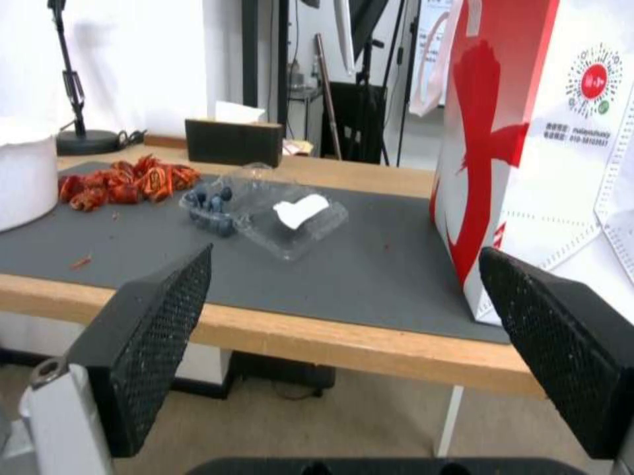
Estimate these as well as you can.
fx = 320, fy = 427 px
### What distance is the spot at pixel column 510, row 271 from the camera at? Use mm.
Its depth is about 101 mm.

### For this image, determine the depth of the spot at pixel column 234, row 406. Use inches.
It's 49.6 in away.

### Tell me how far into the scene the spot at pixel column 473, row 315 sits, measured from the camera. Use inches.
Roughly 13.9 in from the viewpoint.

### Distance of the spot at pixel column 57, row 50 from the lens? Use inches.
The spot at pixel column 57, row 50 sits about 35.9 in away.

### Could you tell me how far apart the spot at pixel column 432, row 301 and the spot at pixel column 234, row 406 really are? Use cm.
About 108.9 cm, straight-line.

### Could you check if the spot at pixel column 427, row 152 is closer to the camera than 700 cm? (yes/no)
Yes.

